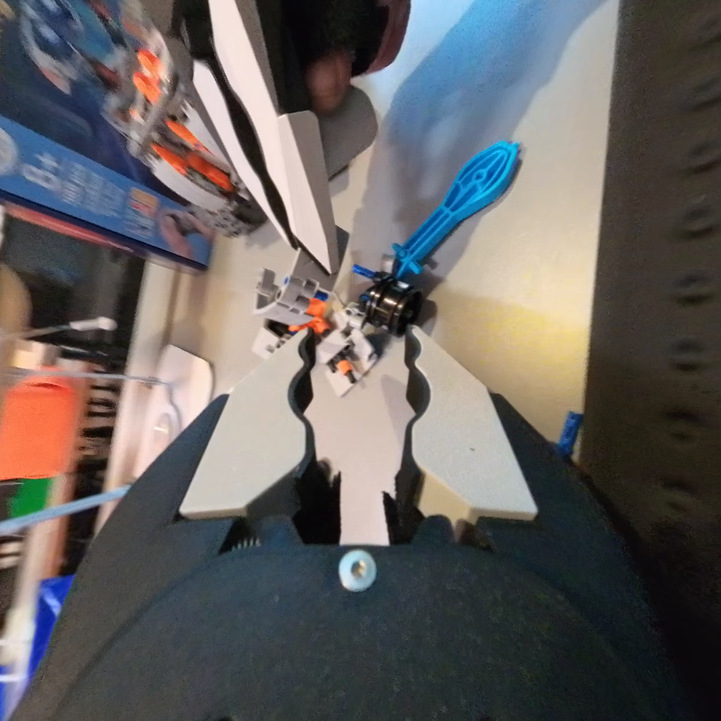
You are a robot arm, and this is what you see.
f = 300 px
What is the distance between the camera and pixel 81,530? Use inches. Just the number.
55.4
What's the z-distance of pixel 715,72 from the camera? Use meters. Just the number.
0.098
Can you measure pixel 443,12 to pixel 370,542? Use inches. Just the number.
13.5
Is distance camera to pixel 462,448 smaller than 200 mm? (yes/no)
yes
